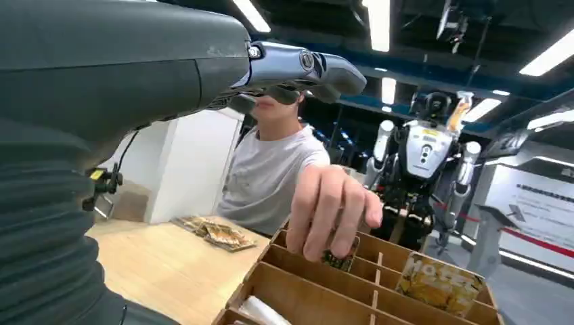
Relative to the camera, the card located at (338, 263) sits at a depth of 25.8cm.
From where the picture was taken, the spot at pixel (298, 282) is about 24.2cm away.
Between the spot at pixel (358, 273) and the spot at pixel (221, 116), the one closer to the camera is the spot at pixel (358, 273).
Checking the spot at pixel (247, 218) against the spot at pixel (274, 300), the farther from the camera turns out to be the spot at pixel (247, 218).
The image puts the spot at pixel (150, 301) at a depth of 33.3cm.
